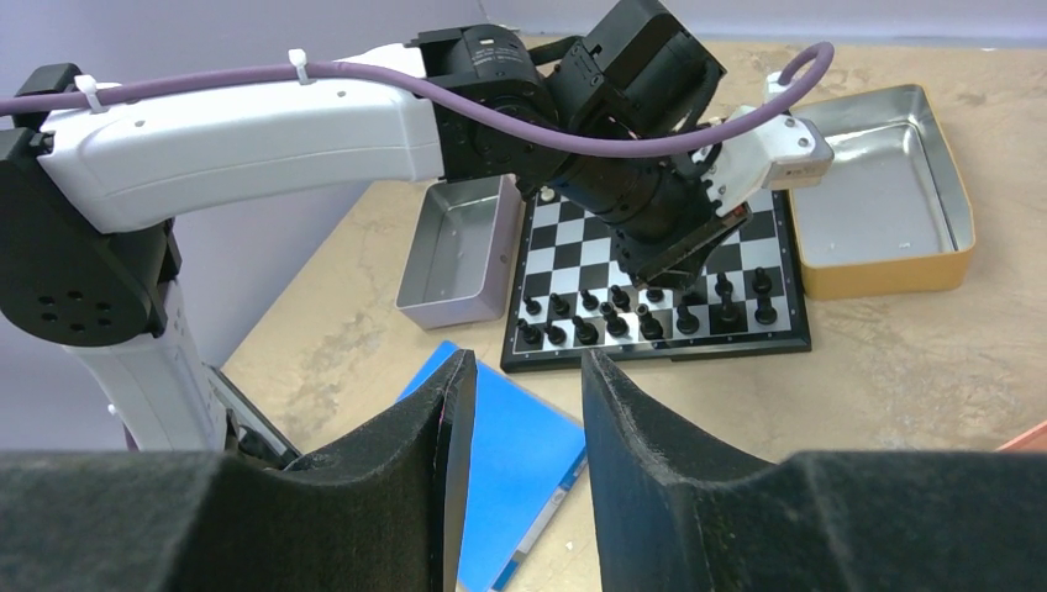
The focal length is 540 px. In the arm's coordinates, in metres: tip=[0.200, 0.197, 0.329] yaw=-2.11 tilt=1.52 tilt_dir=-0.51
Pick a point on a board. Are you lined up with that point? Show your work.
Board: at (564, 264)
Spot straight below the gripper: (716, 557)
Error right in the image ≈ -0.099 m
Error up in the image ≈ 0.289 m
Image right, in the arm's axes = (cos(yaw), sin(yaw)) = (cos(-2.11), sin(-2.11)) = (-0.513, -0.858)
Image up, in the arm's axes = (-sin(yaw), cos(yaw)) = (0.858, -0.513)
Move = error right · image right + error up · image up = -0.099 · (-0.513, -0.858) + 0.289 · (0.858, -0.513) = (0.299, -0.063) m
Target = tip + move = (0.200, 0.197) + (0.299, -0.063) = (0.499, 0.134) m
Length of the move = √(0.299² + (-0.063)²) = 0.306 m
Lined up (within 0.02 m)? 0.306 ≥ 0.02, so no
